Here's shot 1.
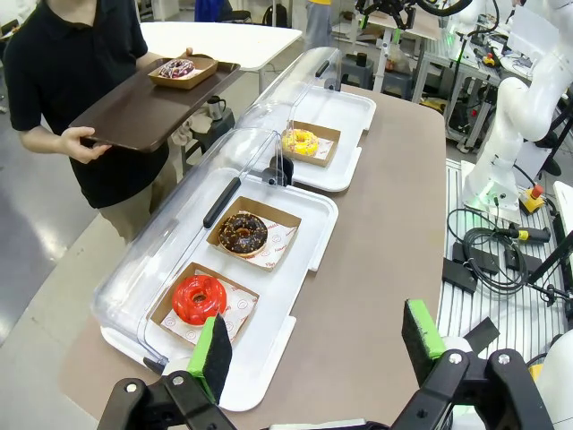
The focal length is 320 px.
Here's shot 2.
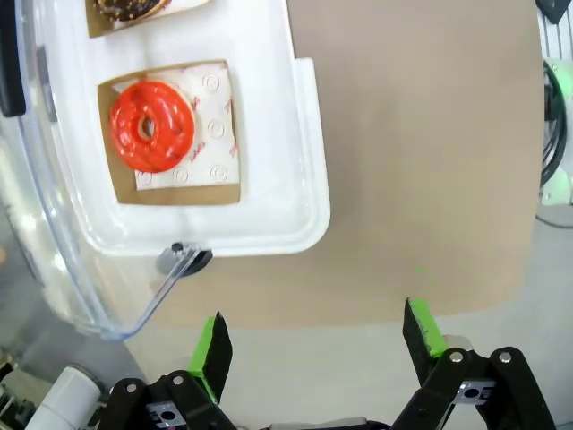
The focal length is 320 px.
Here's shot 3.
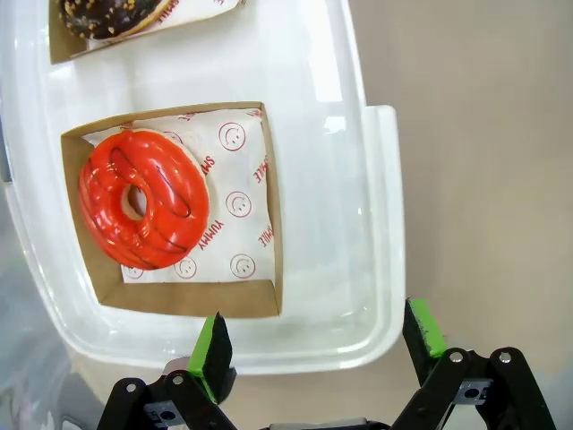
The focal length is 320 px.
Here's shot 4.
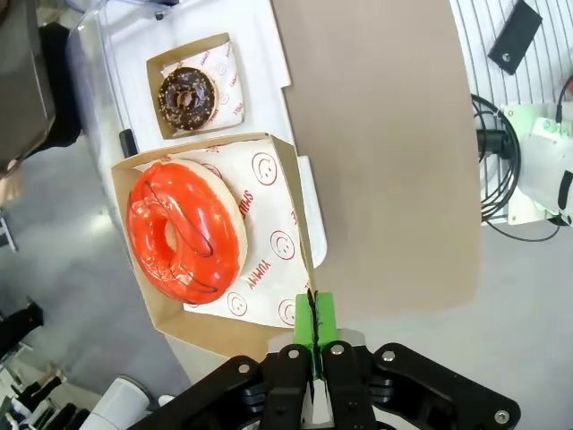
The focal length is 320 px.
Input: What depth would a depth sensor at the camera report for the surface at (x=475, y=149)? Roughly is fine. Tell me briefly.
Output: It's roughly 41 cm from the lens.
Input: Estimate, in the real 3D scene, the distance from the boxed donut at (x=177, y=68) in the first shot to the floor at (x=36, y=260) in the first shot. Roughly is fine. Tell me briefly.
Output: roughly 160 cm
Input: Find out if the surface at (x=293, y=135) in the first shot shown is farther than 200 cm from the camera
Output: No.
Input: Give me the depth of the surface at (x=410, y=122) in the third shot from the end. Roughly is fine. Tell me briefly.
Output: 28 cm, roughly.
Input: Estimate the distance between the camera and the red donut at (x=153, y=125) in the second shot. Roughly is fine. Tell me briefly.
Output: It's about 28 cm away.
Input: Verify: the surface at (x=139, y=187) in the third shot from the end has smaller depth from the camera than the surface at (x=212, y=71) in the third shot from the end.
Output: No.
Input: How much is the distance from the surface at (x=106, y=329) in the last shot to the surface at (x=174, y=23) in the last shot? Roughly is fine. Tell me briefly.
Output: Just about 255 cm.
